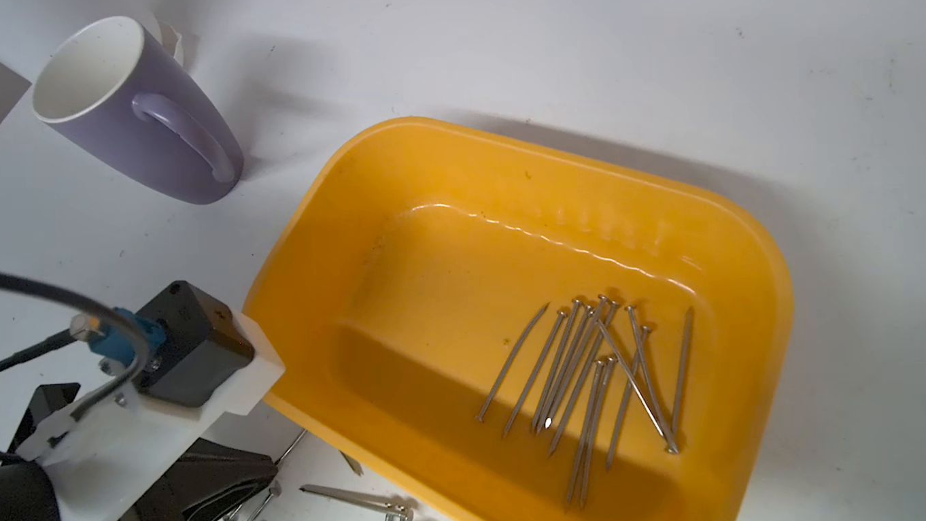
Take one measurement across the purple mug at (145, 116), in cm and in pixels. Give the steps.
Physical size ≈ 7.5 cm
Endpoints: (111, 166), (181, 66)
Size in pixels = √((181 − 111)² + (166 − 66)²) = 122 px
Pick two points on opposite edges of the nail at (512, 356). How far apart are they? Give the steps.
Physical size ≈ 7.1 cm
Endpoints: (477, 419), (542, 305)
Size in pixels = √((542 − 477)² + (419 − 305)²) = 131 px
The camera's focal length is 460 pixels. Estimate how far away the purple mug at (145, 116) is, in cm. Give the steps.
Distance from the camera = focal length × physical size / size in pixels = 460 × 7.5 / 122 = 28.3 cm
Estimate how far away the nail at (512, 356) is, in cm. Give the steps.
Distance from the camera = focal length × physical size / size in pixels = 460 × 7.1 / 131 = 24.9 cm
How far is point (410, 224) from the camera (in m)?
0.31
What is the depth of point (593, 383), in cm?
24.5
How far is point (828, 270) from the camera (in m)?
0.25
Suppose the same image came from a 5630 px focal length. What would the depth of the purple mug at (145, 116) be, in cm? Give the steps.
Distance from the camera = focal length × physical size / size in pixels = 5630 × 7.5 / 122 = 346.1 cm
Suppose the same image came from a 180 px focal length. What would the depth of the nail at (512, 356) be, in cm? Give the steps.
Distance from the camera = focal length × physical size / size in pixels = 180 × 7.1 / 131 = 9.8 cm
